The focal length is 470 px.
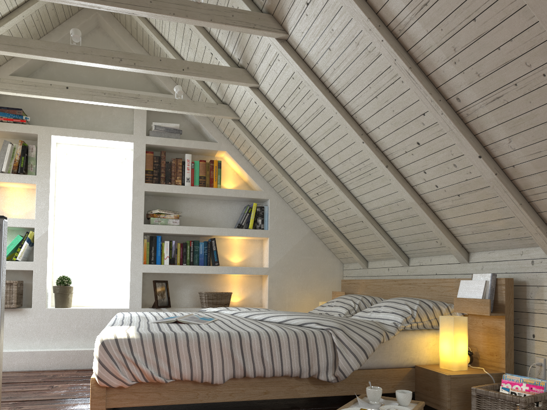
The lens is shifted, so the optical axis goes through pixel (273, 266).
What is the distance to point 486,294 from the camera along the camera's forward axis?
7.33ft

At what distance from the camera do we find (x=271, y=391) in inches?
84.0

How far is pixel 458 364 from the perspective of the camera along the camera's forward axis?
218 centimetres

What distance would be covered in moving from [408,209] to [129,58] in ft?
5.92

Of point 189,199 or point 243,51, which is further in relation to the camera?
point 189,199

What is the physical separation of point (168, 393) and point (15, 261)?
85.5 inches

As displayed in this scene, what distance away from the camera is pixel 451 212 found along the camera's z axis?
2414 mm

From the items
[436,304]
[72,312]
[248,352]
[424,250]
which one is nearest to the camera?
[248,352]

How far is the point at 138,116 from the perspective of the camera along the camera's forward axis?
3.77 m

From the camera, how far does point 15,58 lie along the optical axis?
3.54 m

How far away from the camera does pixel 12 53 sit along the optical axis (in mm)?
2510

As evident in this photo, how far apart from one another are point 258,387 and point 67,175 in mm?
2733

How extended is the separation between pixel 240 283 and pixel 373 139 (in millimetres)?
2073

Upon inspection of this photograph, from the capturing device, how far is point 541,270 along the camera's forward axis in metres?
2.11

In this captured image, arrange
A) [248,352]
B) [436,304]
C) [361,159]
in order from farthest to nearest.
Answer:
[361,159]
[436,304]
[248,352]

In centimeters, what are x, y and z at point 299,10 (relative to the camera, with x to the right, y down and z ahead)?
(12, -114, 210)

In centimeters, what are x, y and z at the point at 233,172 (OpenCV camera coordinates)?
(-36, -83, 417)

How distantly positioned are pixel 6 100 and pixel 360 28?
122 inches

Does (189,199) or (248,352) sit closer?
(248,352)

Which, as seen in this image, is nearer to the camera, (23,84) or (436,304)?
(436,304)

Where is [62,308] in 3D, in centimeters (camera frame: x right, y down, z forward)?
(-160, 33, 358)

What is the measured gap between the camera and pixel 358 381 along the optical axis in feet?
7.38

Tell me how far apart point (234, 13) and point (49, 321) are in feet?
8.45
